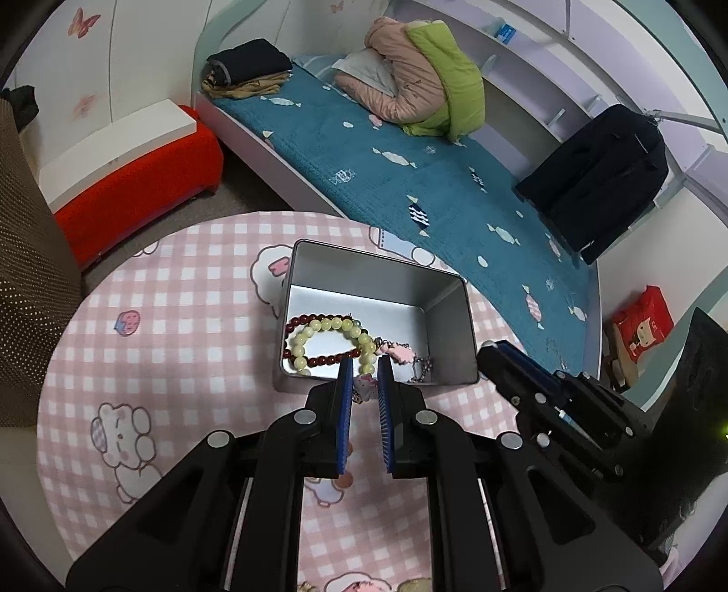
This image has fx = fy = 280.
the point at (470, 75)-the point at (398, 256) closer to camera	The point at (398, 256).
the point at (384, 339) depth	25 centimeters.
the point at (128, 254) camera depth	77 centimeters.
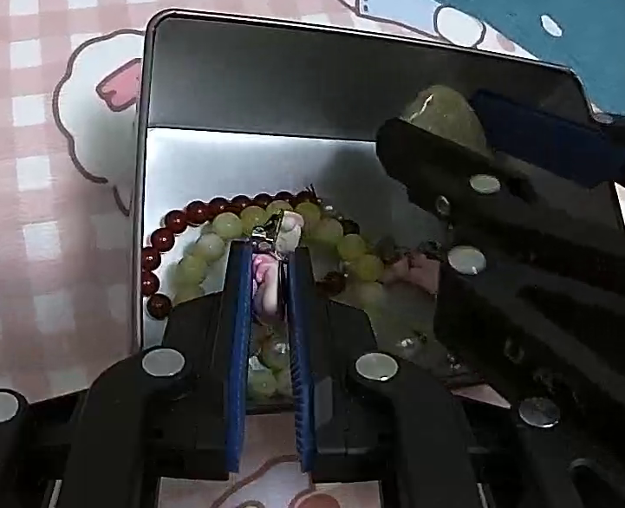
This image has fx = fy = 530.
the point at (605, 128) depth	14 centimeters.
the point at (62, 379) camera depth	15 centimeters.
